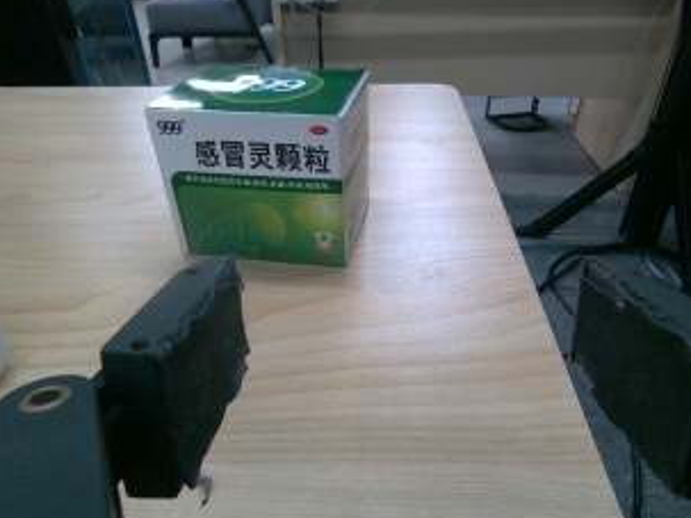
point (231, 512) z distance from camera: 15 centimeters
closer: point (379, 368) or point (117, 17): Point (379, 368)
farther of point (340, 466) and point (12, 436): Point (340, 466)
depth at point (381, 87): 49 centimeters
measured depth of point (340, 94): 22 centimeters
